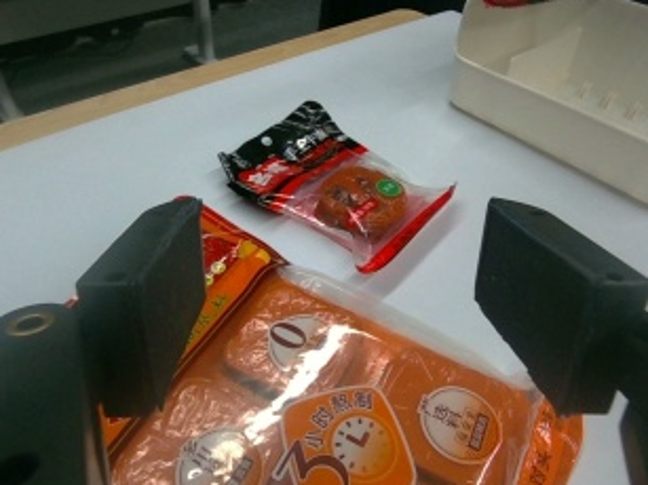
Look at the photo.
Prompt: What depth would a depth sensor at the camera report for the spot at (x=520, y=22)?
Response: 46 centimetres

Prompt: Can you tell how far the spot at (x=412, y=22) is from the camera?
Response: 61 centimetres

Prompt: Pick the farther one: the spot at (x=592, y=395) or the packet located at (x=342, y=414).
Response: the packet located at (x=342, y=414)

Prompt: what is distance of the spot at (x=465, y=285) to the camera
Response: 29 centimetres

